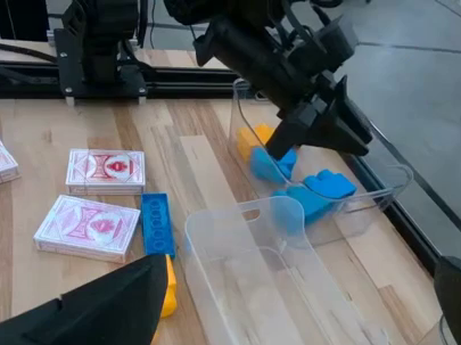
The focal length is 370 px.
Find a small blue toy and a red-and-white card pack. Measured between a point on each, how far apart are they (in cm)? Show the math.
Small blue toy: pixel (156, 210), depth ~ 45.3 cm
Red-and-white card pack: pixel (88, 227), depth ~ 40.7 cm
Gap in the image plane ~ 6.4 cm
Depth gap = 45.3 - 40.7 = 4.6 cm
Distance = sqrt(gap in the image plane**2 + depth gap**2) = sqrt(6.4**2 + 4.6**2) = 7.9 cm
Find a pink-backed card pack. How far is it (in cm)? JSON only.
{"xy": [105, 172], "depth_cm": 46.9}
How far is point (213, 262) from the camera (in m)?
0.44
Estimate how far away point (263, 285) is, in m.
0.44
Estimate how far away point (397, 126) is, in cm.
270.5
